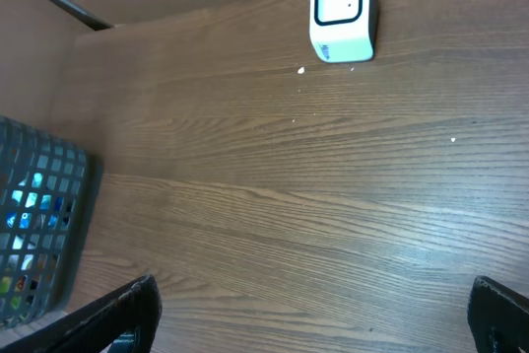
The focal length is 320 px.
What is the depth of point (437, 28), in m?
0.453
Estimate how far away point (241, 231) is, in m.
0.512
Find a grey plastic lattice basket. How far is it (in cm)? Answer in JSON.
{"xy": [49, 171], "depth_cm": 59.5}
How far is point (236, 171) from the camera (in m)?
0.544
